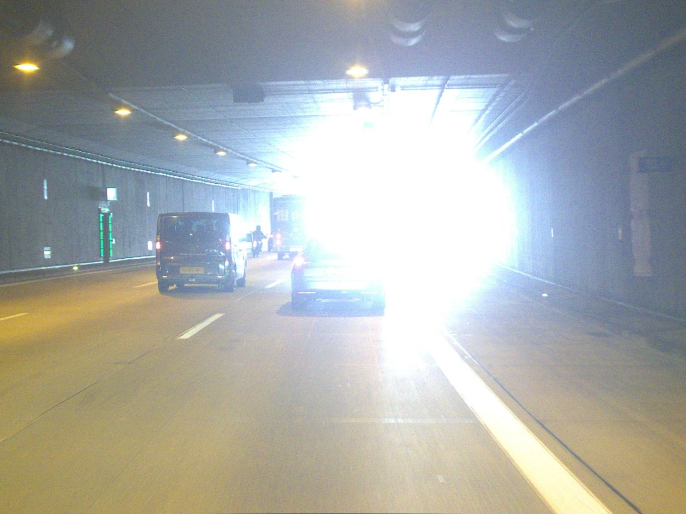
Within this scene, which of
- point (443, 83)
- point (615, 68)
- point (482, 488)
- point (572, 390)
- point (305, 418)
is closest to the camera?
point (482, 488)

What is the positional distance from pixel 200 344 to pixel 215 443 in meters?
8.77

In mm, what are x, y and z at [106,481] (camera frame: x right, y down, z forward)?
(-1422, 1343, 8816)

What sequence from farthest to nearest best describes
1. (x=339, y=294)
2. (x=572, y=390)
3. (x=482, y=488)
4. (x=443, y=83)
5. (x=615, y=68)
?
(x=443, y=83)
(x=615, y=68)
(x=339, y=294)
(x=572, y=390)
(x=482, y=488)

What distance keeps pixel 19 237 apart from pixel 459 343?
28909 millimetres

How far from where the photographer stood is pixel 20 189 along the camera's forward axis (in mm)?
46710

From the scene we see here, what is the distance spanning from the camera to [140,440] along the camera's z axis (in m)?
10.6

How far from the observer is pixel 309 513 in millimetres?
7865

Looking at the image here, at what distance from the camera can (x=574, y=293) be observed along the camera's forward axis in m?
31.5

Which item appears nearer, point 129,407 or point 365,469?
point 365,469

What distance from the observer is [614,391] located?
1409 cm

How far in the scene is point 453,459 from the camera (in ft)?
32.3

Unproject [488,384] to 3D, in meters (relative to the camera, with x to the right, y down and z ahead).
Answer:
(1.44, 1.25, 14.55)

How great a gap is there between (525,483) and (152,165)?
2429 inches

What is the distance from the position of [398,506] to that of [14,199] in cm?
3921

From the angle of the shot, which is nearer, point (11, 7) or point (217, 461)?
point (217, 461)

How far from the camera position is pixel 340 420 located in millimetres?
11758

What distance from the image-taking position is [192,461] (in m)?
9.62

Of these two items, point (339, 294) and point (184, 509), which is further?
point (339, 294)

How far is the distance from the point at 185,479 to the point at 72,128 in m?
41.4

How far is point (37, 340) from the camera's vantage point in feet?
64.0

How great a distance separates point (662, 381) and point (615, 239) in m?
14.0

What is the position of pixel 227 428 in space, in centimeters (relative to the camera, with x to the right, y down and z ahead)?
(-90, 132, 1135)
